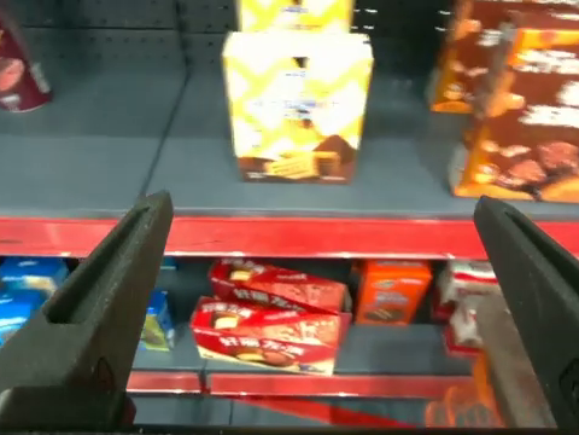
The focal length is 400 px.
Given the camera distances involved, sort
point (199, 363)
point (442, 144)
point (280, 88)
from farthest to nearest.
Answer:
point (199, 363)
point (442, 144)
point (280, 88)

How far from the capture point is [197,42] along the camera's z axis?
19.92 inches

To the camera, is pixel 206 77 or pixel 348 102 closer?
pixel 348 102

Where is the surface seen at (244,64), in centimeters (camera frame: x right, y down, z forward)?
(-3.4, -11.4, 29.6)

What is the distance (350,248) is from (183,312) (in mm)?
453

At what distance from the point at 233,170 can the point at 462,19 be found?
0.916 ft

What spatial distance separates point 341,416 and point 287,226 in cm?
56.9

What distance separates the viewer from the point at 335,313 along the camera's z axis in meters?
0.60

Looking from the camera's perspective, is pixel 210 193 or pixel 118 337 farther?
pixel 210 193

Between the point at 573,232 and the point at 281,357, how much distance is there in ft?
1.49

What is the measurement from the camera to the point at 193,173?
40.0cm

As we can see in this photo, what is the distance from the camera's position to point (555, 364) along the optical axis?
8.4cm

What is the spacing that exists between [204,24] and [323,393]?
2.044 ft

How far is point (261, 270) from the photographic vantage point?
2.036 feet

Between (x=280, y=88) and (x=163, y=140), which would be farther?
(x=163, y=140)

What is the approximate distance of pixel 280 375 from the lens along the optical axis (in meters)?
0.70

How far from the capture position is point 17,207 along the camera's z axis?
37.3 centimetres

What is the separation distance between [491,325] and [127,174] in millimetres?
384

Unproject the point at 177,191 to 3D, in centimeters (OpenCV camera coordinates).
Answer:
(-10.7, -2.5, 38.3)

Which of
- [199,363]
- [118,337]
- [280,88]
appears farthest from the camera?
[199,363]

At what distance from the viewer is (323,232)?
370mm

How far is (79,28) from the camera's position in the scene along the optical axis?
0.50 metres

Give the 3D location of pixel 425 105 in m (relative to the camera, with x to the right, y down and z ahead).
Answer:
(0.164, -0.135, 0.473)
